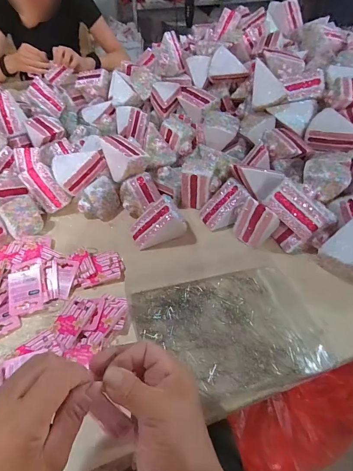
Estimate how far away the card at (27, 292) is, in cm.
43.7
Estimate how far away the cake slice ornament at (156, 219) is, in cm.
50.7
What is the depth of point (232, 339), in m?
0.39
